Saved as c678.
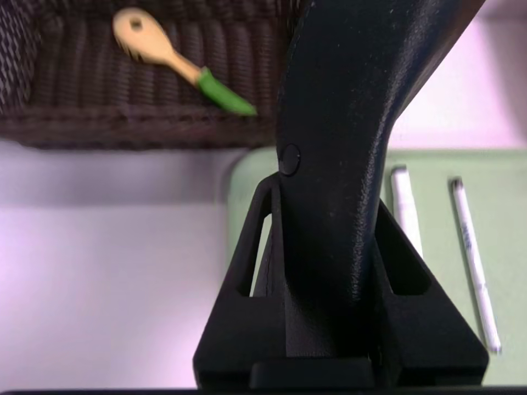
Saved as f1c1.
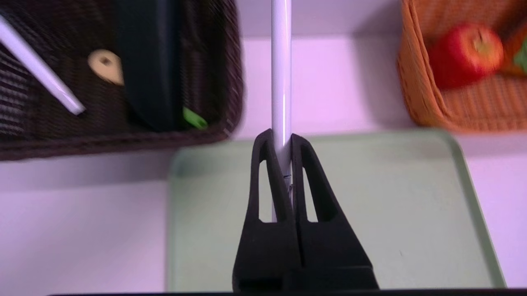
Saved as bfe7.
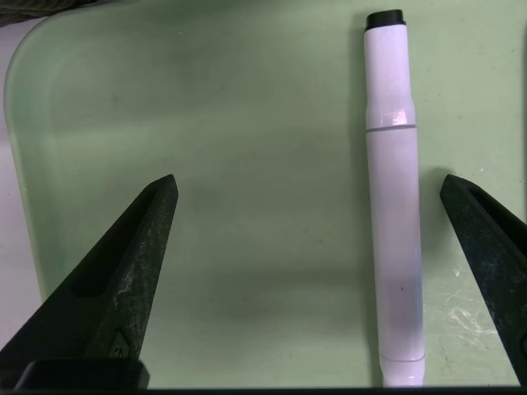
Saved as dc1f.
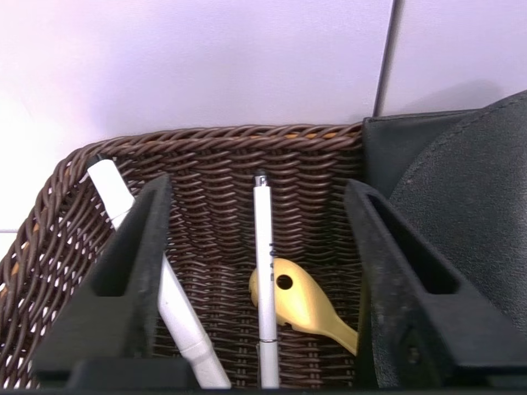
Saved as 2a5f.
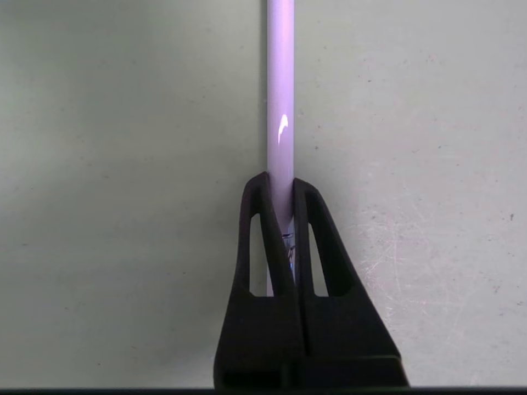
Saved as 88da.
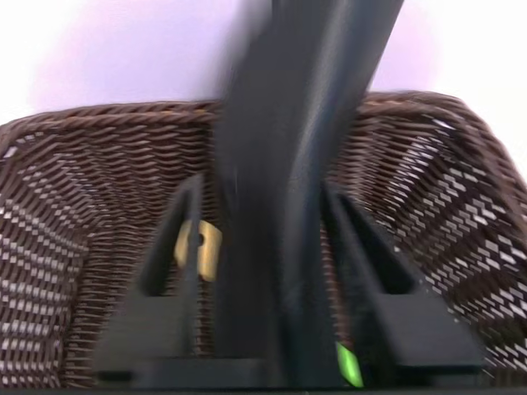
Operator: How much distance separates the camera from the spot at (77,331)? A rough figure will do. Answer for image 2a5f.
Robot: 6 inches.
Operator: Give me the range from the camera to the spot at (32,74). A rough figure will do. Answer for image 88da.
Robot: 8 inches.
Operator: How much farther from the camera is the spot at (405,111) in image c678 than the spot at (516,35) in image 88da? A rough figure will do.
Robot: 6 inches.
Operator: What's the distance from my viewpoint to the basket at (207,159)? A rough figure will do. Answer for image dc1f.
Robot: 8 inches.
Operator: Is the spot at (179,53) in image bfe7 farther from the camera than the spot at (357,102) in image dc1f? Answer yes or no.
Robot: No.
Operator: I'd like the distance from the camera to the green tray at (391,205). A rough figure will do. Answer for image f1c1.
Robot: 13 inches.
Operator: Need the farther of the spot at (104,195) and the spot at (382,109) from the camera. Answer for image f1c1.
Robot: The spot at (382,109).
